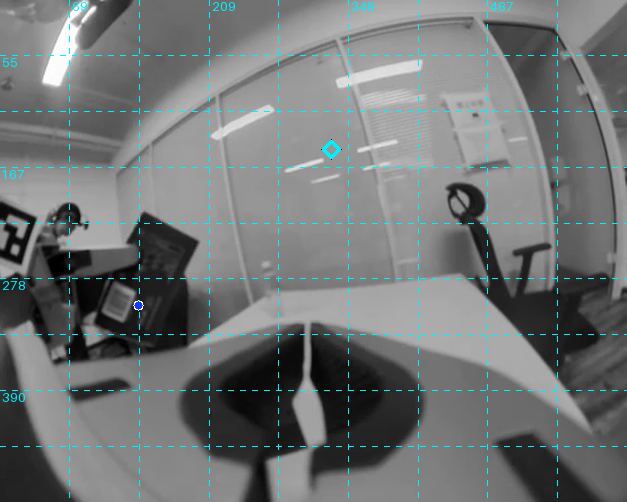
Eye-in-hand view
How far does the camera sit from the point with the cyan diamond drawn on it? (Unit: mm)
Along the camera's viewing axis, the point with the cyan diamond drawn on it is 1134 millimeters out.

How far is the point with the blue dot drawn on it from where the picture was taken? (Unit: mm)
The point with the blue dot drawn on it sits 190 millimeters from the camera.

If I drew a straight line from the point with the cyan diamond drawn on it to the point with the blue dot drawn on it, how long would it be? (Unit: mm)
The distance from the point with the cyan diamond drawn on it to the point with the blue dot drawn on it is 1219 millimeters.

